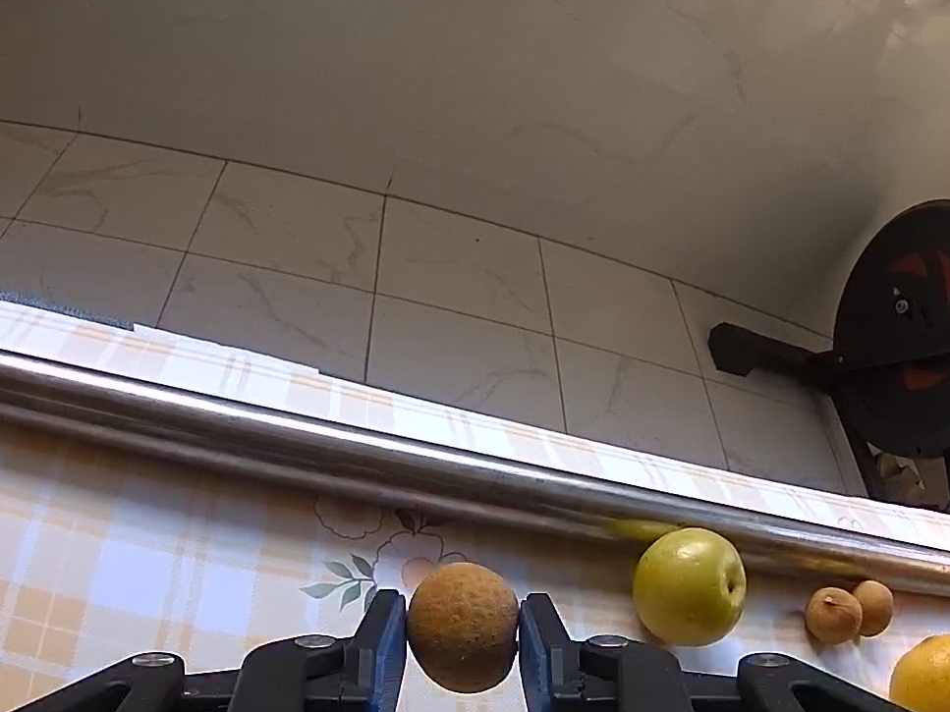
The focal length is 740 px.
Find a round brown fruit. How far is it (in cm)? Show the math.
Location: (462, 624)
Edge pixels: (462, 562), (462, 693)
Apparent span = 693 - 562 = 131 px
True span ≈ 2.6 cm
Distance from the camera = focal length * true span / apparent span = 740 * 2.6 / 131 = 14.7 cm
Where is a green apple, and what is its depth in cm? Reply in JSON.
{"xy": [687, 587], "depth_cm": 26.7}
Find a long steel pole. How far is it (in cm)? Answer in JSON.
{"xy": [177, 410], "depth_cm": 25.4}
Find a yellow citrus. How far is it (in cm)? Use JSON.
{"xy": [942, 685], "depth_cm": 27.2}
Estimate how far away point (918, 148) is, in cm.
115.4
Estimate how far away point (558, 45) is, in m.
1.060
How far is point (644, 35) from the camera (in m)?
1.039
